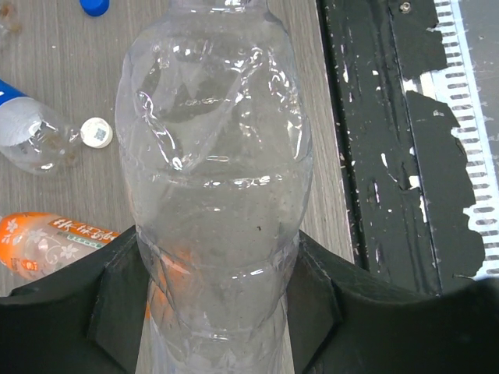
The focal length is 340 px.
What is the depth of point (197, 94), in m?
0.076
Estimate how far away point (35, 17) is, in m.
0.380
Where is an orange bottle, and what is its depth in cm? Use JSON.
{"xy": [37, 241], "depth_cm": 28.3}
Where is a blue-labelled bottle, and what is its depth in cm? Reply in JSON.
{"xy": [29, 132], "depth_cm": 29.6}
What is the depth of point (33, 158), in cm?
30.1
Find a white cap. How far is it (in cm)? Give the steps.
Pixel: (95, 130)
Endpoints: (97, 118), (97, 148)
Size in pixels = 148 - 118 = 30 px
True size ≈ 3.2 cm
Depth = focal length · true size / size in pixels = 340 · 3.2 / 30 = 36.3 cm
